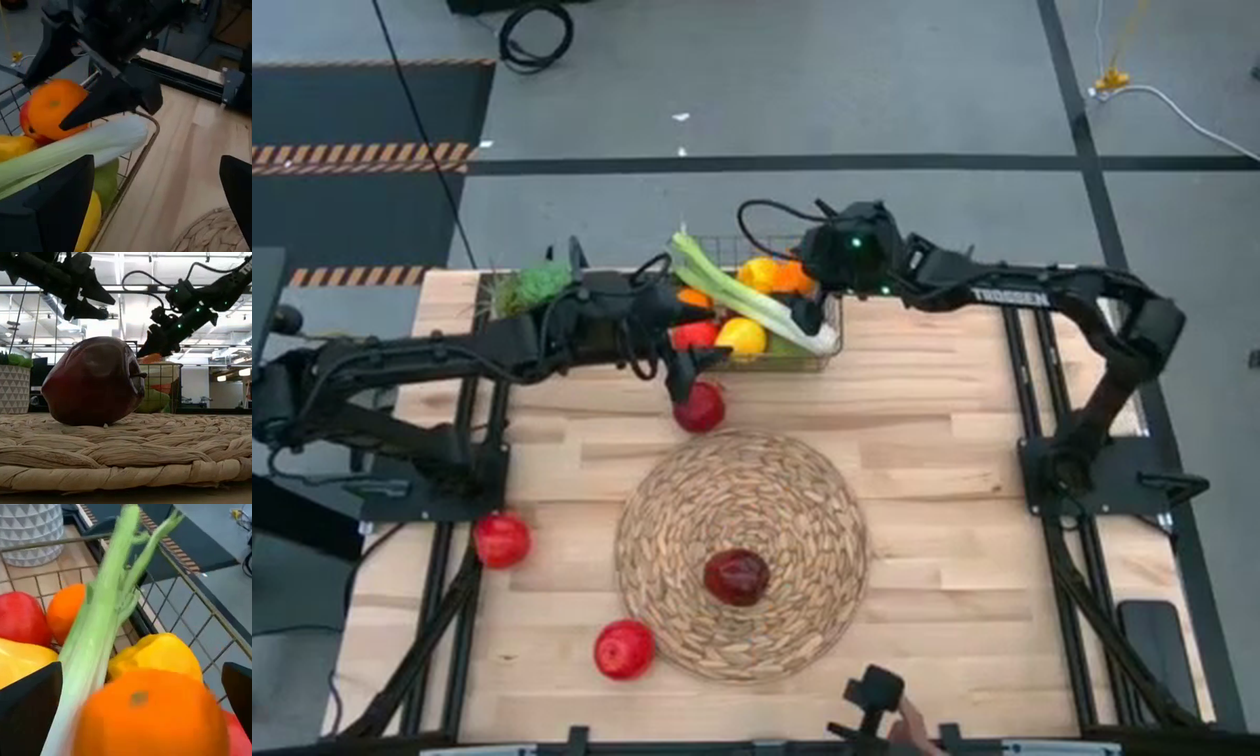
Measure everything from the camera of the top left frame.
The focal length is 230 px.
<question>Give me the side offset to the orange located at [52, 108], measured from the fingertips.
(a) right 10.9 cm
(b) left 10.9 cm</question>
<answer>(b) left 10.9 cm</answer>
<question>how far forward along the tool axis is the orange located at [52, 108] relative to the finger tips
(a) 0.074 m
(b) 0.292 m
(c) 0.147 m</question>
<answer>(c) 0.147 m</answer>
